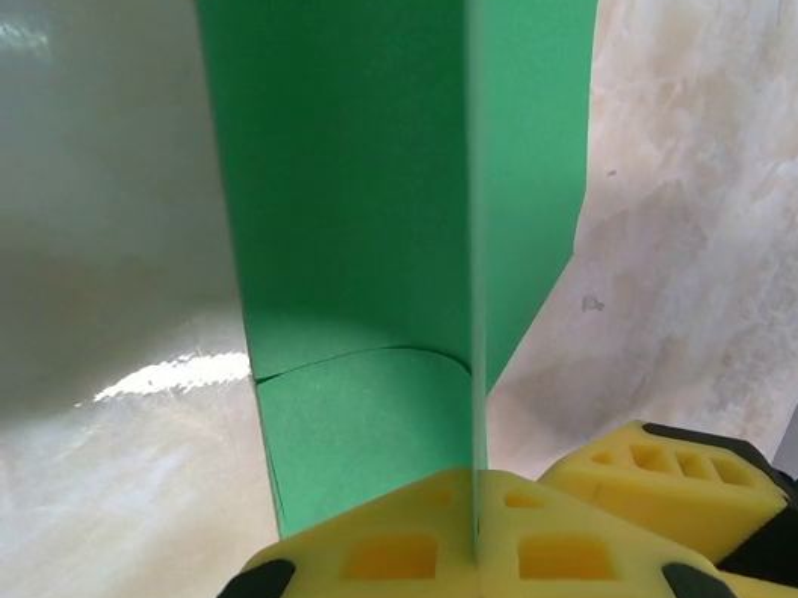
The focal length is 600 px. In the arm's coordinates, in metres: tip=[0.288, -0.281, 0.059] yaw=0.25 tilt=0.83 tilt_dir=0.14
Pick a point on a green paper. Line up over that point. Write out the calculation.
Green paper: at (368, 68)
Where the gripper would land: (319, 375)
Error right in the image ≈ 0.019 m
Error up in the image ≈ 0.057 m
Image right, in the arm's axes = (cos(yaw), sin(yaw)) = (cos(0.25), sin(0.25)) = (0.969, 0.247)
Image up, in the arm's axes = (-sin(yaw), cos(yaw)) = (-0.247, 0.969)
Move = error right × image right + error up × image up = 0.019 × (0.969, 0.247) + 0.057 × (-0.247, 0.969) = (0.004, 0.060) m
Target = tip + move = (0.288, -0.281) + (0.004, 0.060) = (0.292, -0.221) m
Distance to move = √(0.004² + 0.060²) = 0.060 m
Lined up to begin with (within 0.02 m)? 0.060 ≥ 0.02, so no
